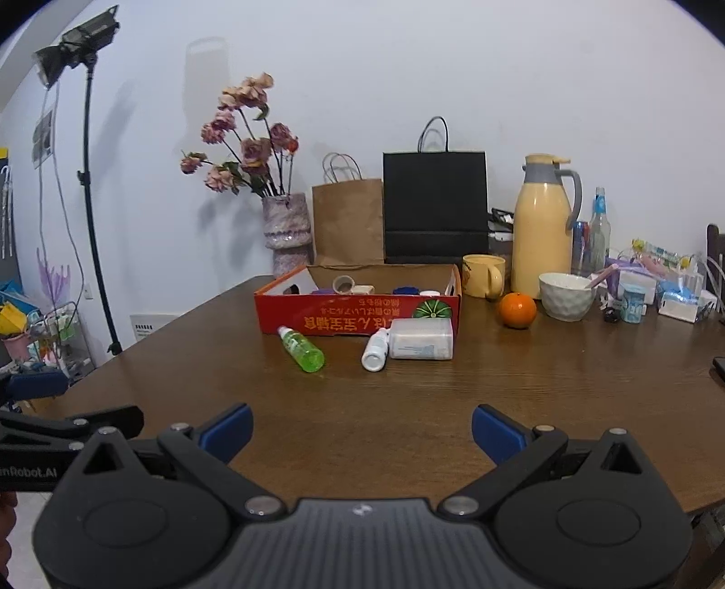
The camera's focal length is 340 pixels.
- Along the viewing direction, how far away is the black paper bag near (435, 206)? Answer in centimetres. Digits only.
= 76.3
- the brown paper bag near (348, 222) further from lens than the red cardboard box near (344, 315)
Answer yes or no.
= Yes.
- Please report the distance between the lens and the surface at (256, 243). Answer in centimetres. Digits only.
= 103.1
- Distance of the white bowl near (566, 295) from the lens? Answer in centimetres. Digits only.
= 50.7
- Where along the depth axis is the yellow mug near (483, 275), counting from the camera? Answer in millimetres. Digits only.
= 665
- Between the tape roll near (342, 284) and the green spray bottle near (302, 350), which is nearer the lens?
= green spray bottle
